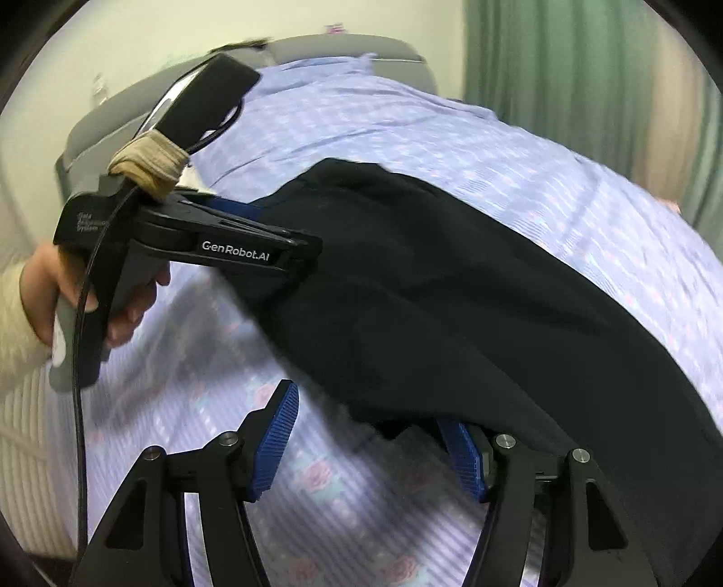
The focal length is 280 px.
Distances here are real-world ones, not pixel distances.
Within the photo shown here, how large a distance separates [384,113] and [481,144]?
304mm

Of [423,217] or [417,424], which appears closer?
[417,424]

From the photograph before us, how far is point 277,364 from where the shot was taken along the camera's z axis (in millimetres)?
200

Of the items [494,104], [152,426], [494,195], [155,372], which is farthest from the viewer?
[494,104]

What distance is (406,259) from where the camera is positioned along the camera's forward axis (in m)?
0.230

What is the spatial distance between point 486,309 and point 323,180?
0.251 m

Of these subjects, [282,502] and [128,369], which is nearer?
[282,502]

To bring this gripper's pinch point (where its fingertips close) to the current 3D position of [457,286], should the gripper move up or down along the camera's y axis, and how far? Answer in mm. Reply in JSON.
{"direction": "up", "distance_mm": 55}

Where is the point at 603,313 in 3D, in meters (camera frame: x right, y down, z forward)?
(0.208, 0.002, 0.178)

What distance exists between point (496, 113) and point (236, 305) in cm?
218.5

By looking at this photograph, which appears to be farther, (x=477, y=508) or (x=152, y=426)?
(x=152, y=426)

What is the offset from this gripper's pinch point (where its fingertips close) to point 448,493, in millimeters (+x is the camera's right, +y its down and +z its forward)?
(48, 72, 5)

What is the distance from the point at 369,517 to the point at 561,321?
19.8 cm

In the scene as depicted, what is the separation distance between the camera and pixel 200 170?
51.0 centimetres

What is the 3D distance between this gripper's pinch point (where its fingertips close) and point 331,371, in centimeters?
4.1

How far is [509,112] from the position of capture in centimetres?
140.6

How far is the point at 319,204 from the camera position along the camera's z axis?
0.298 meters

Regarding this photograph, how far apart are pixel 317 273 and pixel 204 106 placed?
152 millimetres

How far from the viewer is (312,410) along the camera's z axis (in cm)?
17.5

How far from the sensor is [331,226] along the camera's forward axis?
10.38 inches

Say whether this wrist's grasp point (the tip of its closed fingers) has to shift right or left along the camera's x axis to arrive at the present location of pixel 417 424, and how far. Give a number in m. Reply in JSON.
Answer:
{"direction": "right", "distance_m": 0.031}

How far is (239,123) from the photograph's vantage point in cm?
54.4

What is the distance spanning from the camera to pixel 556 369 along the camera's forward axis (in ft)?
0.529

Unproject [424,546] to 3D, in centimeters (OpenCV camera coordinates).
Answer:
(3.4, 13.5, 11.5)

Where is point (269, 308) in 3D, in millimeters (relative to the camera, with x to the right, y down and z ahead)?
(-77, -2, 216)

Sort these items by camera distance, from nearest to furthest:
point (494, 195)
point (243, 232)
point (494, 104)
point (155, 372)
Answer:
point (243, 232) < point (155, 372) < point (494, 195) < point (494, 104)

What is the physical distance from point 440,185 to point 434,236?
18.2 centimetres
